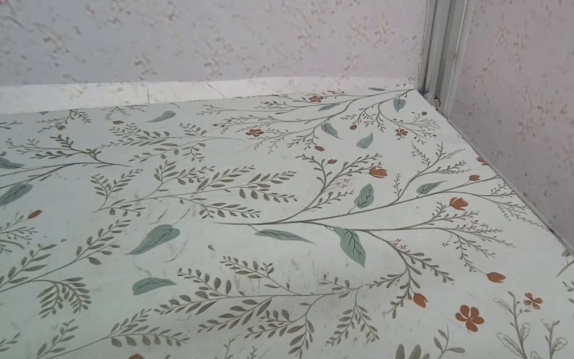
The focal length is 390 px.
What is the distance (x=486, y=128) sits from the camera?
1.359 ft

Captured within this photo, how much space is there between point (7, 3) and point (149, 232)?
277mm

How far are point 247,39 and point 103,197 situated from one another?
0.233 metres

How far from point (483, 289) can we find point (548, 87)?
0.211 metres

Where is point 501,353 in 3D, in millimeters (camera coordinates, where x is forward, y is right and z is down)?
(184, 117, 90)

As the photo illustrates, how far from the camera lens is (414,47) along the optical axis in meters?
0.486

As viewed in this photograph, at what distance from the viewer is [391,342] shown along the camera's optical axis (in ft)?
0.653

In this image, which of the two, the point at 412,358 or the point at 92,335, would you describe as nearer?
the point at 412,358

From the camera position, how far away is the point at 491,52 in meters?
0.394

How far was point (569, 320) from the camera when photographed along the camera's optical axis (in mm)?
193

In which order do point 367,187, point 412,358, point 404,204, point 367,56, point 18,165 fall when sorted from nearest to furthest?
point 412,358, point 404,204, point 367,187, point 18,165, point 367,56

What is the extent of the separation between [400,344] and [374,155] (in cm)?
18.6

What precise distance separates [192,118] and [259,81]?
0.348 ft

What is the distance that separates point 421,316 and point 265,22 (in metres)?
0.358

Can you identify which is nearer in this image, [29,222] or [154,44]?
[29,222]

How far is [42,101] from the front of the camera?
46.3 cm

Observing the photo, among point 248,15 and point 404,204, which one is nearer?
point 404,204

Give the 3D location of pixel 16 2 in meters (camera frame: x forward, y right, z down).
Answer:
(0.438, -0.232, -0.146)

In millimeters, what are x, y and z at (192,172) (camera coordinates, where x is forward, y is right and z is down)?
(343, -71, -4)

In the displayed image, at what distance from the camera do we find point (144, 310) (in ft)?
0.776

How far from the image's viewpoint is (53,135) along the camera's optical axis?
39.9 centimetres

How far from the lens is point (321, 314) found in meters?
0.220

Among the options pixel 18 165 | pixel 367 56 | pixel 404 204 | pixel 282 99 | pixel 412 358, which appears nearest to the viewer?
pixel 412 358
